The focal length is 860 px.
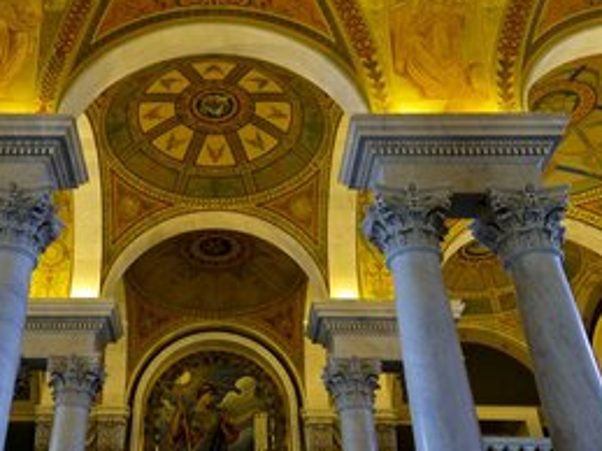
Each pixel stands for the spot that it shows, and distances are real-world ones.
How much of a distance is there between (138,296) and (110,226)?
3193 mm

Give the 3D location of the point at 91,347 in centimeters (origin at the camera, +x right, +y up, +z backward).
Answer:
(-246, -143, -990)

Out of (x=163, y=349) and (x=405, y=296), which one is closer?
(x=405, y=296)

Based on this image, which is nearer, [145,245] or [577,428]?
[577,428]

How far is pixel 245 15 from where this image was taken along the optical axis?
7.73 metres

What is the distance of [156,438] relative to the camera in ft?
44.9

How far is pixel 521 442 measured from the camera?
1021 cm

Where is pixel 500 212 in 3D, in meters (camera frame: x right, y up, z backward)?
(1.48, 0.10, -6.62)

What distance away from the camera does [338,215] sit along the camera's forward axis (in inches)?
443

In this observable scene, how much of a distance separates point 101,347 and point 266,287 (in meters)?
4.67

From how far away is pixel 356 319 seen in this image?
34.0 feet

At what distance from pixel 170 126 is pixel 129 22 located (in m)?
3.75

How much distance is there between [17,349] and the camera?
19.9 feet

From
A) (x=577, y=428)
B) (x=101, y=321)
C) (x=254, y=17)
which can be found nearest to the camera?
(x=577, y=428)

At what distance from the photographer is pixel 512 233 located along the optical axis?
6.57 meters

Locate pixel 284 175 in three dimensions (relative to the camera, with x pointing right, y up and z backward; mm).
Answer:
(-237, 682, -11665)

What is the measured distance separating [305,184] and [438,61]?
14.3 ft

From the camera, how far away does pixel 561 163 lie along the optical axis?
11.3 metres

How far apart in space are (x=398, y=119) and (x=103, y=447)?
8.20 metres

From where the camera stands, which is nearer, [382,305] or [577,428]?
[577,428]

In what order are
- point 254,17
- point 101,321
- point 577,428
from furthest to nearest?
point 101,321, point 254,17, point 577,428

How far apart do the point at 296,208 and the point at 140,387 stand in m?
4.41

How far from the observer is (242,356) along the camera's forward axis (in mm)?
14516
